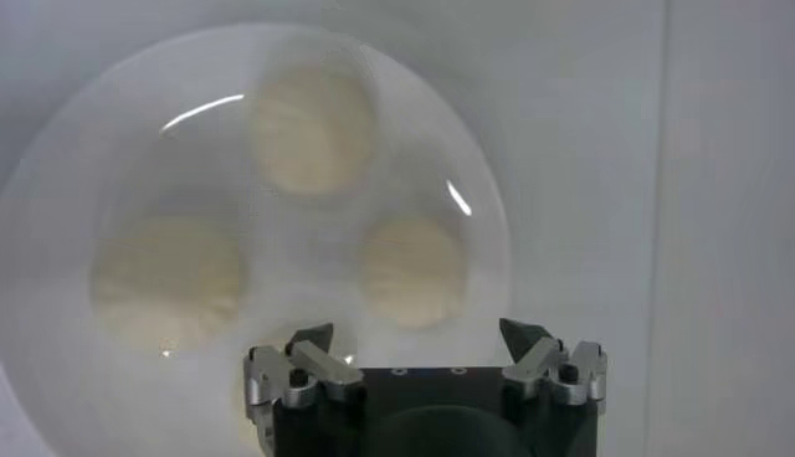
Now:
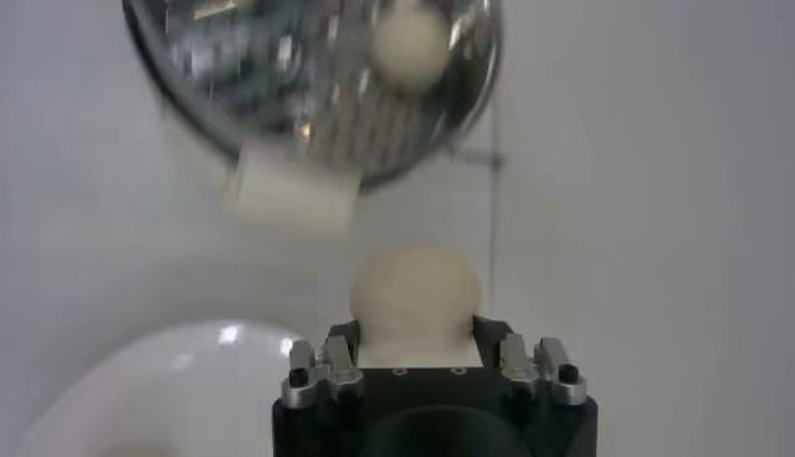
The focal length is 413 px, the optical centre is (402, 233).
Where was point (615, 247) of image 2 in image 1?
out of view
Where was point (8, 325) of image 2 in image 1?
out of view
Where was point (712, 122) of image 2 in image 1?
out of view
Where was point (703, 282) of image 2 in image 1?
out of view
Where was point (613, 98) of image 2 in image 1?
out of view
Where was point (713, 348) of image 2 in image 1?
out of view
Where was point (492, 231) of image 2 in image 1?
out of view
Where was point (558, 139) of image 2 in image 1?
out of view
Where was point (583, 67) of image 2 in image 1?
out of view
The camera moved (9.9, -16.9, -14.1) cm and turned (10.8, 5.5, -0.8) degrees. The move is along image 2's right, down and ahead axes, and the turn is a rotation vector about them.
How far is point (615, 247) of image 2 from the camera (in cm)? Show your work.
Match in image 1: out of view, so can't triangulate
Depth by eye ≈ 71.0 cm
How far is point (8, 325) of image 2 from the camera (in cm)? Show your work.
Match in image 1: out of view, so can't triangulate
Depth by eye ≈ 35.7 cm
